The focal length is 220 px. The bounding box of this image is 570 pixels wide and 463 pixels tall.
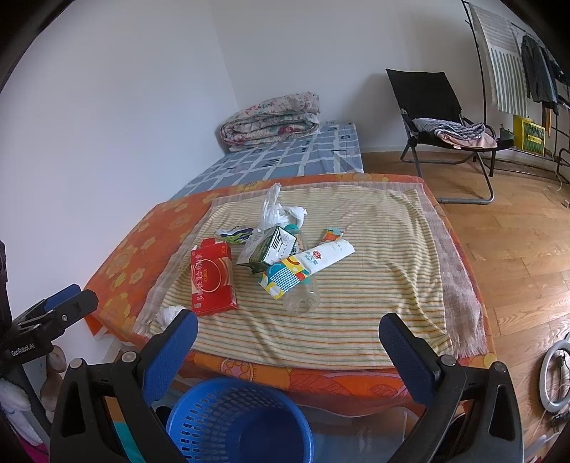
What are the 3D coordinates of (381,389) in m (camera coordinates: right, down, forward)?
(0.120, 0.179, 0.216)

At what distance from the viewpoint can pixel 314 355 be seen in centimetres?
27.1

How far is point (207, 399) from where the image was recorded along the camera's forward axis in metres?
0.326

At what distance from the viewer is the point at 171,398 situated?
52.5 centimetres

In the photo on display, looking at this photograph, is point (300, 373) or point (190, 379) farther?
point (190, 379)

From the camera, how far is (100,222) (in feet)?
2.291

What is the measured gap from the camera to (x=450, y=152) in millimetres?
1433

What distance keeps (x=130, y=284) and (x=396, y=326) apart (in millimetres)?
661

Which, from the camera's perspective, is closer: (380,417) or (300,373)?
(300,373)

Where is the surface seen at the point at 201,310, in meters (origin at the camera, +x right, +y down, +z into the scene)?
(-0.145, 0.106, 0.342)

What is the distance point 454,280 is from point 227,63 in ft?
7.502

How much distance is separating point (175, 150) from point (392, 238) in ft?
4.147

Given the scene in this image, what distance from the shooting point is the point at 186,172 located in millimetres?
1218

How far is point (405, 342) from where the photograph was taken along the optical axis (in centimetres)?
7.5

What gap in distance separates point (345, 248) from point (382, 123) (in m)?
1.725

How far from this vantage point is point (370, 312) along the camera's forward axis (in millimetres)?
297

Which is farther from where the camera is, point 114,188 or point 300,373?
point 114,188
